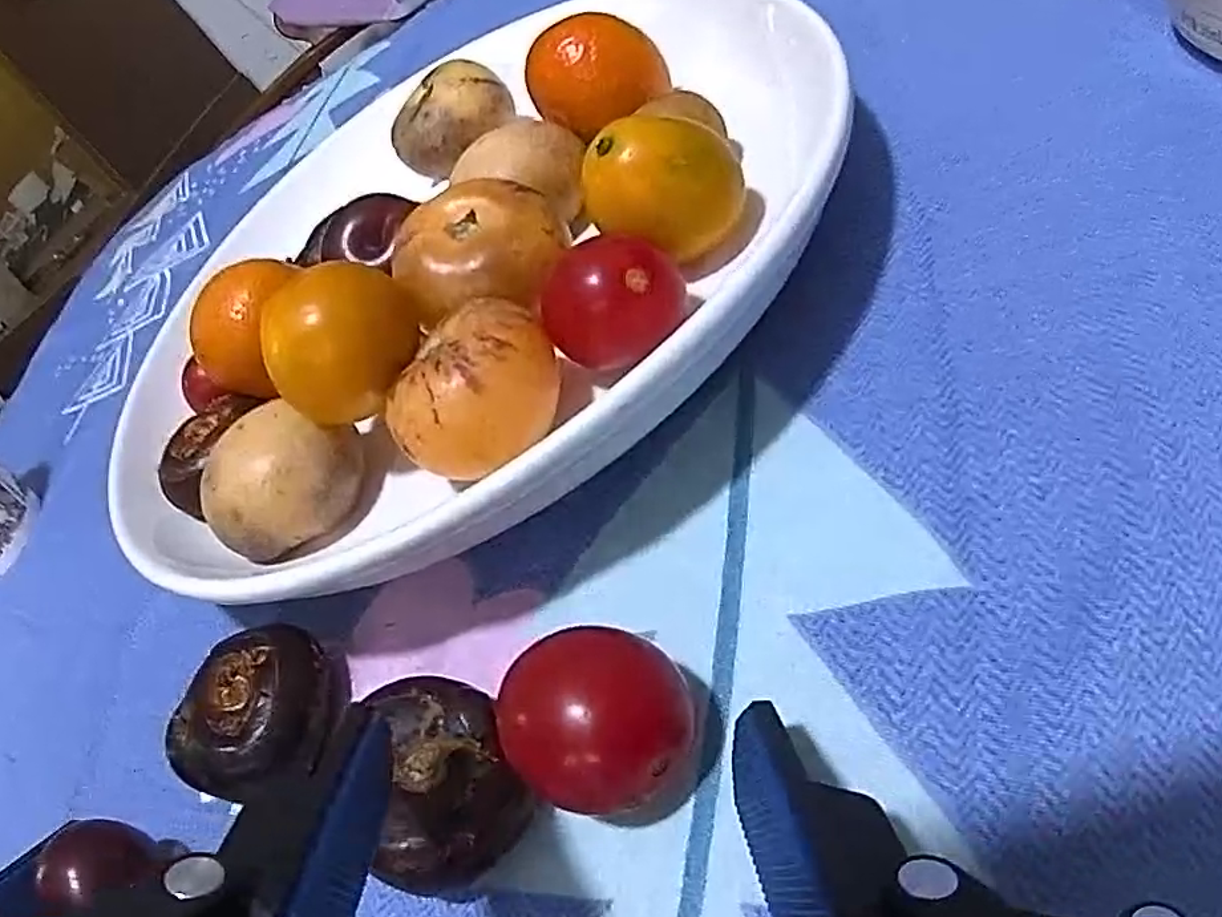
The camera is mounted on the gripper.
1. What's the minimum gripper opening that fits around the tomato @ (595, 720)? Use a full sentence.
The real width of the tomato @ (595, 720) is roughly 1.3 inches.
